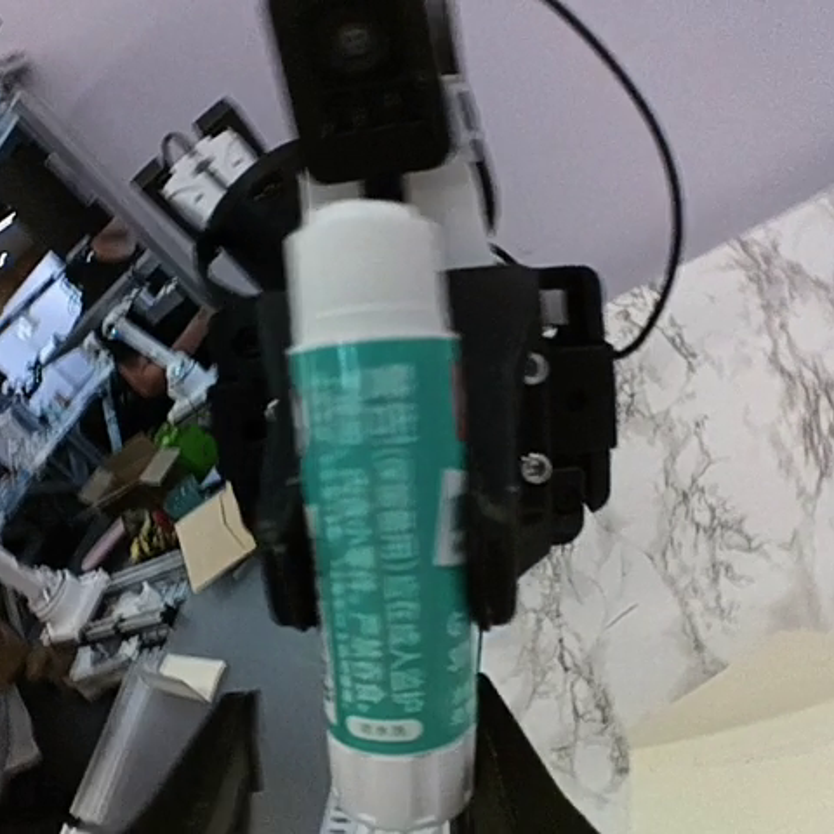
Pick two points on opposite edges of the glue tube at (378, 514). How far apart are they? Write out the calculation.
True size ~ 1.6 cm
Edge pixels: (310, 520), (457, 509)
Size in pixels = sqrt((457 - 310)**2 + (520 - 509)**2) = 147 px
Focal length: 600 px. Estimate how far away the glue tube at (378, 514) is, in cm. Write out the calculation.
Depth = focal length * true size / size in pixels = 600 * 1.6 / 147 = 6.5 cm
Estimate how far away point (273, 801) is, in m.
0.467
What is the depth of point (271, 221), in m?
0.212
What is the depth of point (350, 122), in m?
0.122
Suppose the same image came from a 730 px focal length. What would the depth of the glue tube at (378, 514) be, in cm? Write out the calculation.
Depth = focal length * true size / size in pixels = 730 * 1.6 / 147 = 7.9 cm
